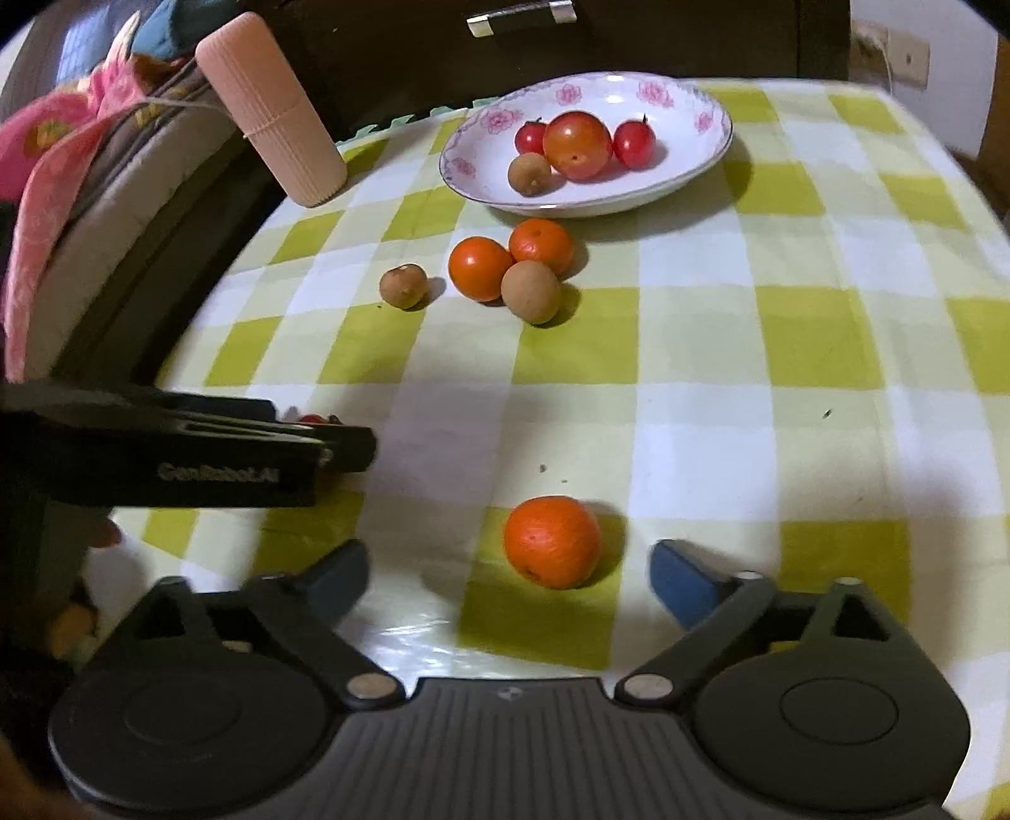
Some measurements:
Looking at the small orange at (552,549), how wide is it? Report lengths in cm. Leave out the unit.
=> 3.2
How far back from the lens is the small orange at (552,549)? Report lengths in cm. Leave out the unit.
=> 14.0
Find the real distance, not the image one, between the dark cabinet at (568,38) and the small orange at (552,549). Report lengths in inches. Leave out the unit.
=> 15.5
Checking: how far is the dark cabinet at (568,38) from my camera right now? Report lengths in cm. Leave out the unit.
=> 28.2
